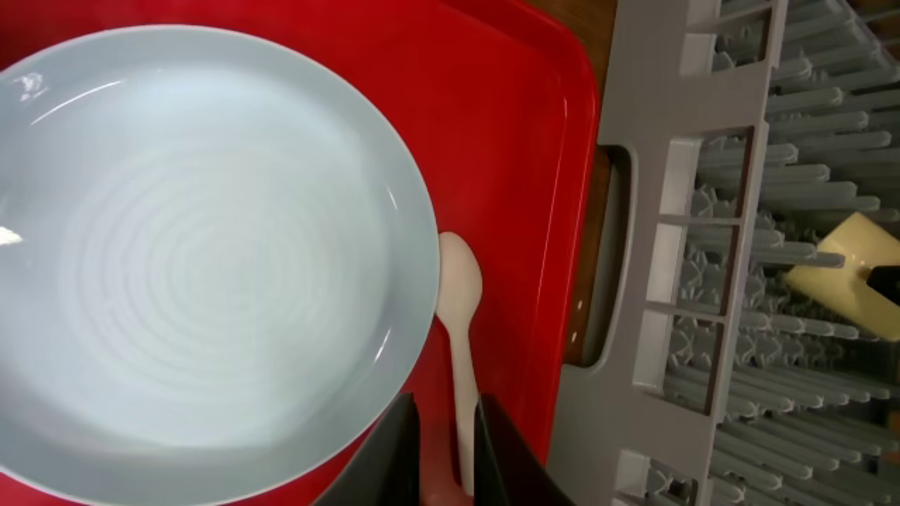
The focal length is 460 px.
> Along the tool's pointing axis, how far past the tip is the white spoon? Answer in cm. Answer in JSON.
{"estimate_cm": 14.6}
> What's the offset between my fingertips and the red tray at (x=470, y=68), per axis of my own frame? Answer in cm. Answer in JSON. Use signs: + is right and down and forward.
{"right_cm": 1.1, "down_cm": -5.4, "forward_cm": 20.1}
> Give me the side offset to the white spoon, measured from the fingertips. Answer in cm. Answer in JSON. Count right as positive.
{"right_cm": 0.6}
